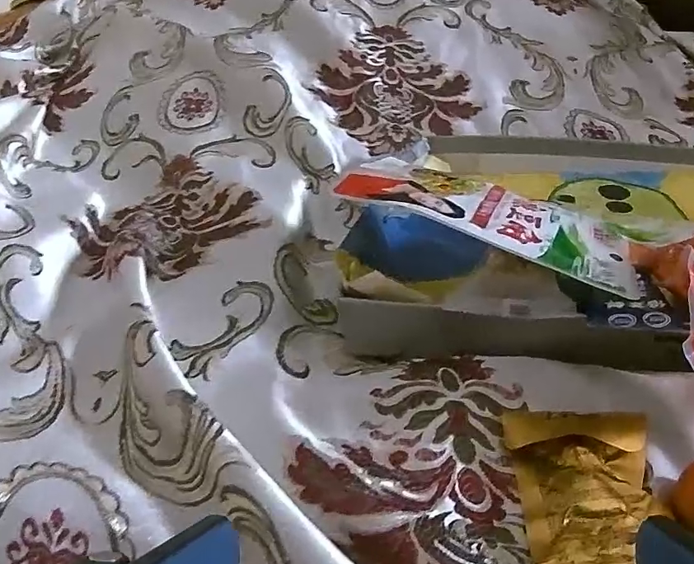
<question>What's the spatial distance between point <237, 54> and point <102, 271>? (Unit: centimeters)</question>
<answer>approximately 27.9 cm</answer>
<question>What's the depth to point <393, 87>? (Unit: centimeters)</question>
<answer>approximately 56.6 cm</answer>
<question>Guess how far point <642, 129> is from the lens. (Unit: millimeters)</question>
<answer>approximately 552 mm</answer>
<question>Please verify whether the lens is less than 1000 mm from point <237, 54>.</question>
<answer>yes</answer>
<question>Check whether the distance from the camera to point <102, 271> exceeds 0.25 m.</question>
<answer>yes</answer>
